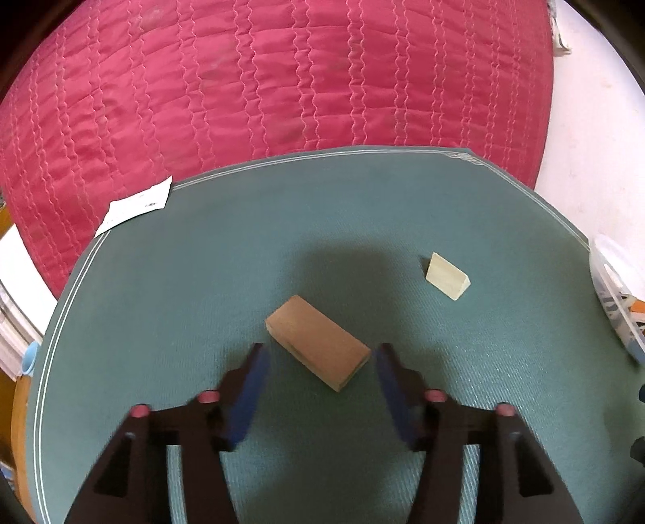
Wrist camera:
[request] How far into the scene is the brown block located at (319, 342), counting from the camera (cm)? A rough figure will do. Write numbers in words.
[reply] Thirteen centimetres.
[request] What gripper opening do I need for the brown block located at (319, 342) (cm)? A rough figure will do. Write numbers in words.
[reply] Three centimetres.
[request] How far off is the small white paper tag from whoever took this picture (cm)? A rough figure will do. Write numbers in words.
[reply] Thirty-one centimetres.
